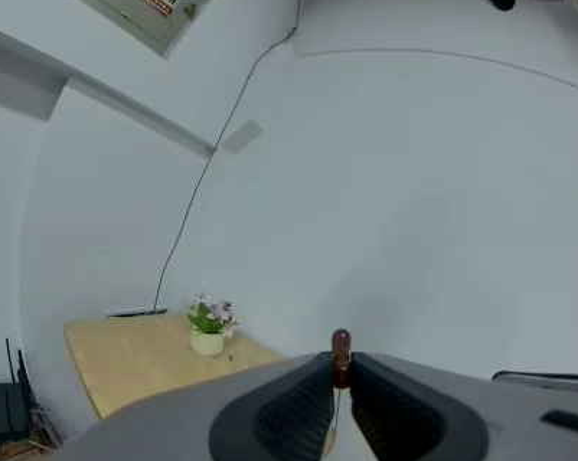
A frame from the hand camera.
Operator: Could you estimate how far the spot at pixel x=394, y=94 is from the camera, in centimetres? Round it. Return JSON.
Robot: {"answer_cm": 77}
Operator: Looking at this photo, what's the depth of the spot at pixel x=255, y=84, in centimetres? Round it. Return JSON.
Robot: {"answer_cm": 103}
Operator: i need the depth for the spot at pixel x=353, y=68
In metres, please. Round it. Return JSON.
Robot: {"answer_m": 0.89}
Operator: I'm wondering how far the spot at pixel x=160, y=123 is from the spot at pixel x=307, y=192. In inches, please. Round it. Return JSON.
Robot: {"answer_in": 26}
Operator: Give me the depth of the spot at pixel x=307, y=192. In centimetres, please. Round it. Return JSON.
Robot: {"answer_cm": 88}
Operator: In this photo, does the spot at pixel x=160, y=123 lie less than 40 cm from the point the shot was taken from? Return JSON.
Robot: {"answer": false}
